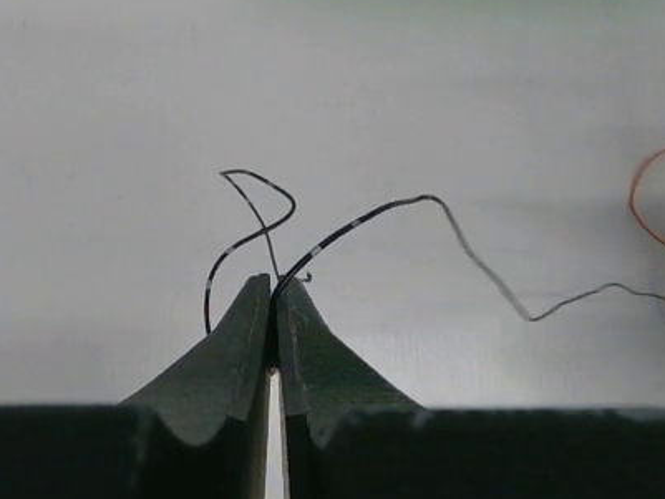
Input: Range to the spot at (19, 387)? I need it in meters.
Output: 0.393 meters
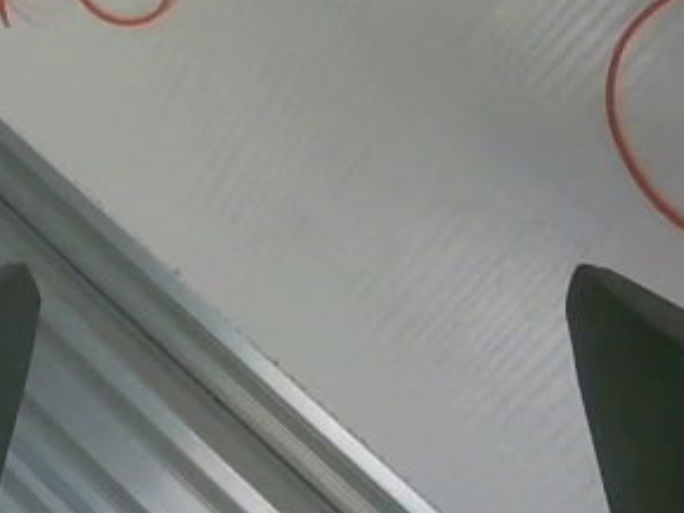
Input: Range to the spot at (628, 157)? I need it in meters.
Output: 0.249 meters
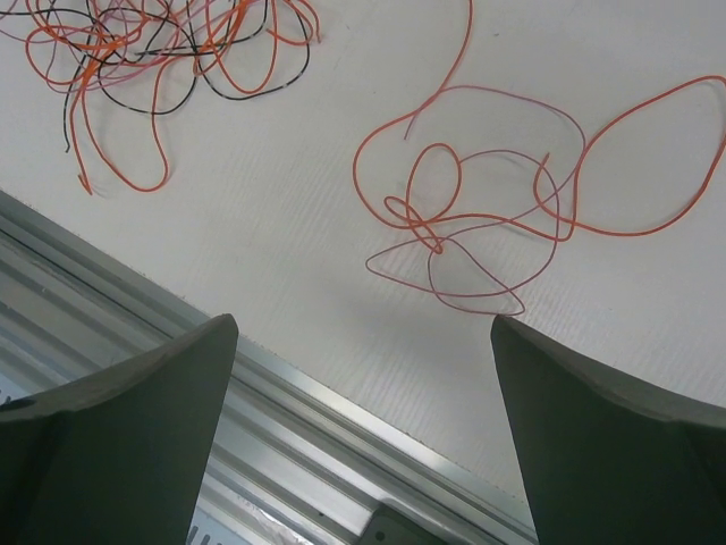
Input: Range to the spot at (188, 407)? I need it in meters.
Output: 0.112 meters
